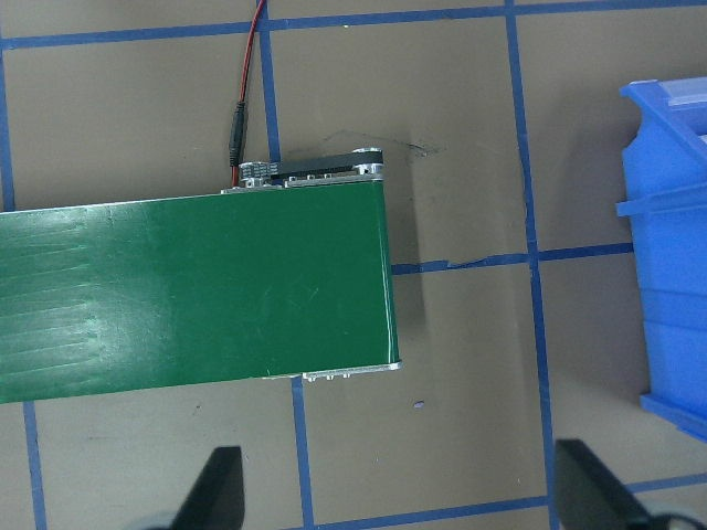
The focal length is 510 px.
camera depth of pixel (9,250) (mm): 394
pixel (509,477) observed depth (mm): 493
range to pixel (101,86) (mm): 462
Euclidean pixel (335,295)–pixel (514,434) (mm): 234
